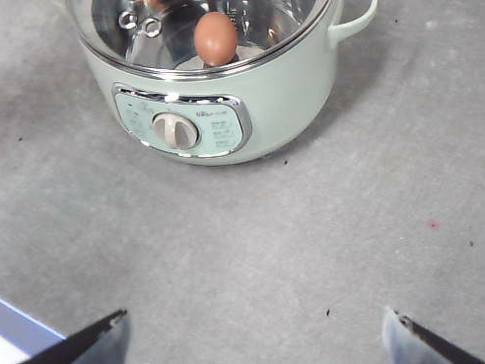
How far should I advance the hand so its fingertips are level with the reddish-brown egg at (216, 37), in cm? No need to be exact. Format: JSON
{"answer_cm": 35}
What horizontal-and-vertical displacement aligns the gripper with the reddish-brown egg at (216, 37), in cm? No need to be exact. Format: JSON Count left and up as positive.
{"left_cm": 5, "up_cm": 9}
